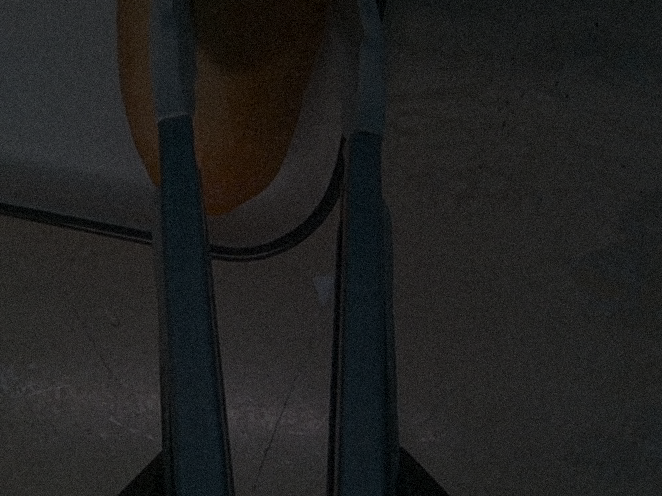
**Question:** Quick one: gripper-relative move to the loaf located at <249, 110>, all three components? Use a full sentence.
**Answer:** For the tool tip to get to the loaf located at <249, 110>, move it 1 cm left, 5 cm up and 9 cm forward.

